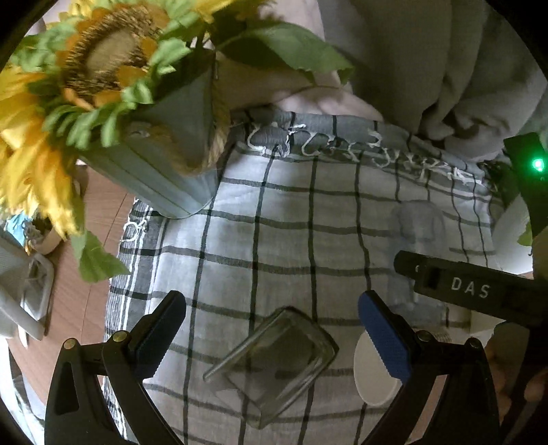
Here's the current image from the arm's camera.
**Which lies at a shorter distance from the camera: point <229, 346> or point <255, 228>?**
Point <229, 346>

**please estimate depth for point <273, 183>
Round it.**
~25 cm

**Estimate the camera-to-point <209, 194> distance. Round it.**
~23 cm

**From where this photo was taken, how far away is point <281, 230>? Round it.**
~22 cm

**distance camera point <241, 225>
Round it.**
~23 cm

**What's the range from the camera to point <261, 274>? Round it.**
~20 cm

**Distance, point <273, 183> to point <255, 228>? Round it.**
~6 cm

